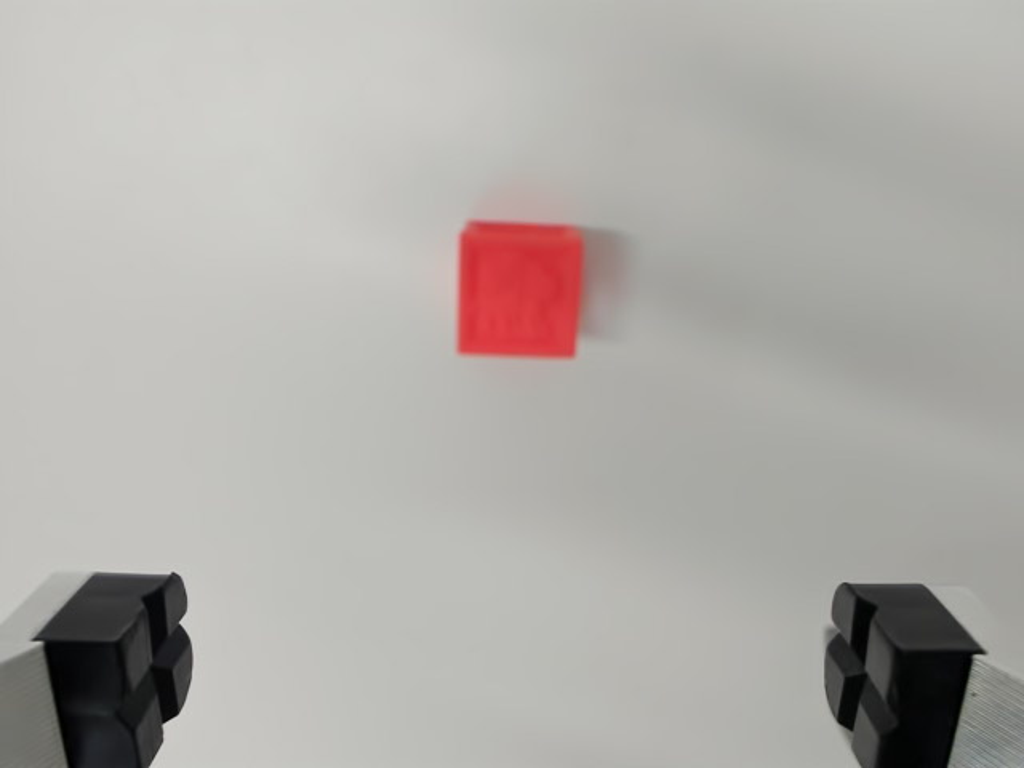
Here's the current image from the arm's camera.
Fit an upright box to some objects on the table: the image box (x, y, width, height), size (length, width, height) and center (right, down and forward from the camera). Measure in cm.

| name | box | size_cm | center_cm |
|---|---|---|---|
| red cube | [458, 222, 124, 135] | [5.6, 5.3, 5.2] | [0.5, -4.7, 38.2] |

